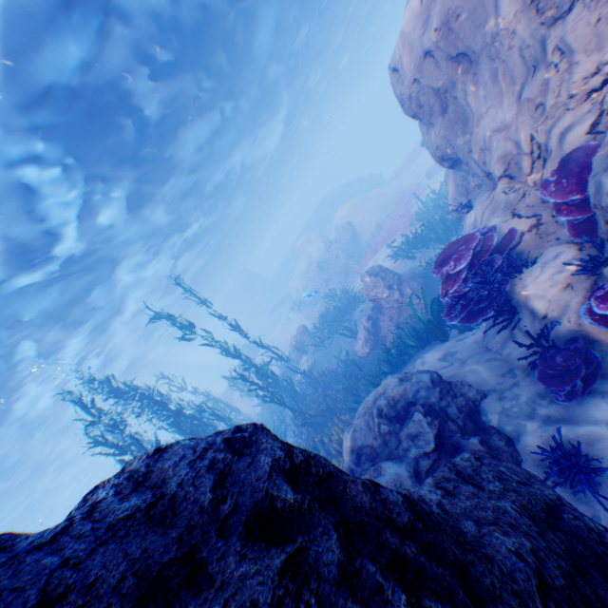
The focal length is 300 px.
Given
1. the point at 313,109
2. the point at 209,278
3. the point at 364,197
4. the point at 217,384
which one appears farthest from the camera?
the point at 217,384

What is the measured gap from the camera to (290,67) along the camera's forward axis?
846 inches

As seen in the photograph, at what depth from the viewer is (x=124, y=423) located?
814 centimetres

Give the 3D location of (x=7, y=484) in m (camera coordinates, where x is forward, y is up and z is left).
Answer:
(22.61, -13.46, 22.08)

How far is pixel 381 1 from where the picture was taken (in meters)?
31.2

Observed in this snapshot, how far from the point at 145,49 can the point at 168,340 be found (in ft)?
116

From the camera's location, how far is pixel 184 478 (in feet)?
5.10

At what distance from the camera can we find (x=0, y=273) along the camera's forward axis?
420 inches

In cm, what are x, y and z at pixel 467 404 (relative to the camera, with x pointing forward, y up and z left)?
(448, -148, -242)

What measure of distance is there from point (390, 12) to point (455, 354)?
4951 cm

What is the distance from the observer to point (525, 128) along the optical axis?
4969mm

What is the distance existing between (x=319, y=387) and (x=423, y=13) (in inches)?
469

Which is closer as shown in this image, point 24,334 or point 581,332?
point 581,332

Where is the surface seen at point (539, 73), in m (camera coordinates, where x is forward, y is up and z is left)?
(4.63, 3.51, -3.58)

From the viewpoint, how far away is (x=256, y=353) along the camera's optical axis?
2886cm

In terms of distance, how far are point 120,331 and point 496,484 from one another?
1044 inches

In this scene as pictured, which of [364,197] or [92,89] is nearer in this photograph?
[92,89]

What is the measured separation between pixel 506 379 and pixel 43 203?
557 inches

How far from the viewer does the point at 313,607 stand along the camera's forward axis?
1.12 m

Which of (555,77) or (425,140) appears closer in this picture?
(555,77)

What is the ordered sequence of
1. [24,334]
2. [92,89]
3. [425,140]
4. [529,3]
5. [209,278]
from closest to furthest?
[529,3] → [425,140] → [92,89] → [24,334] → [209,278]

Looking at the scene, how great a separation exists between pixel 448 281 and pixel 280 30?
19.7 m

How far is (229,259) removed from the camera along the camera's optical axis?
43188 mm
